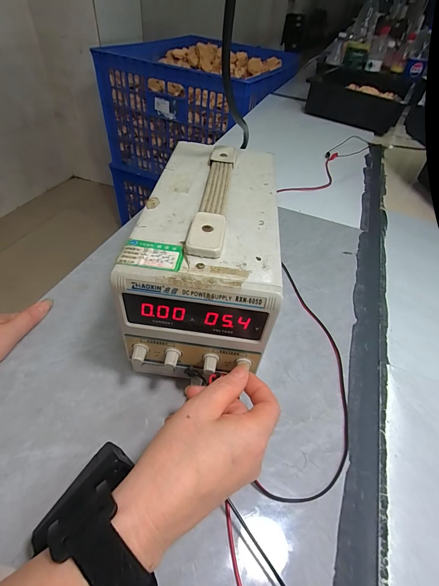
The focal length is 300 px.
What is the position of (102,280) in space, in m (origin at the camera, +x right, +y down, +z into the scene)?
(-0.159, -0.016, 0.410)

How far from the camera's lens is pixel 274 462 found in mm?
280

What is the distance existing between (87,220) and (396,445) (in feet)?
5.902

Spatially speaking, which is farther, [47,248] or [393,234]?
[47,248]

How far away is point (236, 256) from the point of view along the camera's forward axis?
0.240 metres

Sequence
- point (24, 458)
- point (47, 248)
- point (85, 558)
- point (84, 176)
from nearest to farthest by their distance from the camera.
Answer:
point (85, 558) < point (24, 458) < point (47, 248) < point (84, 176)

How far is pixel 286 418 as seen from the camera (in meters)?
0.310

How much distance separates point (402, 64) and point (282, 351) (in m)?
1.485

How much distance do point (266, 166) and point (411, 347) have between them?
0.957 feet

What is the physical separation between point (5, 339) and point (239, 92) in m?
0.950

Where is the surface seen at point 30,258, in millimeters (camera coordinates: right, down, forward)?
(-977, -179, 1562)

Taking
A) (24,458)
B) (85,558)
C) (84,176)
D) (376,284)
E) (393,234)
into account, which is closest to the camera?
(85,558)

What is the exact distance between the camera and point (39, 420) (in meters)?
0.285

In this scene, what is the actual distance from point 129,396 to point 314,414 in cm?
19.3

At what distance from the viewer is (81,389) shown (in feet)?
1.012

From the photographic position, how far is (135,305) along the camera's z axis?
23.7 centimetres

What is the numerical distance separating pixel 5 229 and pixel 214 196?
1.716m

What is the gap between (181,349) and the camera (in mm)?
272

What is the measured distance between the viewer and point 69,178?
1.861 meters

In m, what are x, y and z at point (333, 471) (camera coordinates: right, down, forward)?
(0.106, 0.165, 0.279)

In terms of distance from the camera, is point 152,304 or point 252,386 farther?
point 252,386

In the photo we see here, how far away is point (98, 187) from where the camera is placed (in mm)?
1883

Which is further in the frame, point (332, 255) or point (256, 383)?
point (332, 255)
